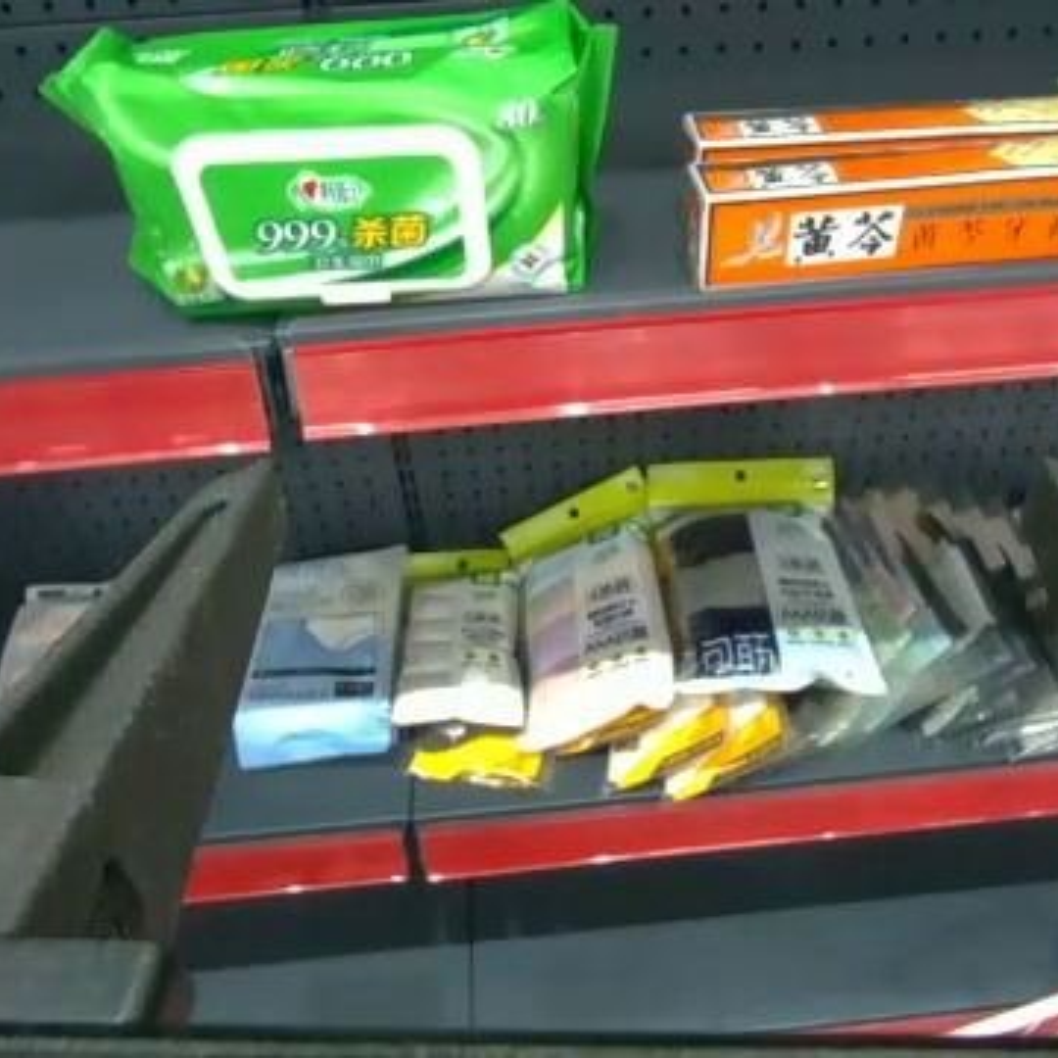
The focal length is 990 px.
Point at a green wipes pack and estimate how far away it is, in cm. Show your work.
Pixel: (360, 157)
Edges: (121, 175), (599, 144)
Size in the image = √((599 − 121)² + (175 − 144)²) = 479 px
True size ≈ 18.3 cm
Distance from the camera = focal length × true size / size in the image = 990 × 18.3 / 479 = 37.8 cm
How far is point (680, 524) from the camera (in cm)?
78.2
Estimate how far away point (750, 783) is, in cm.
70.4
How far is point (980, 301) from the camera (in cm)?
43.1
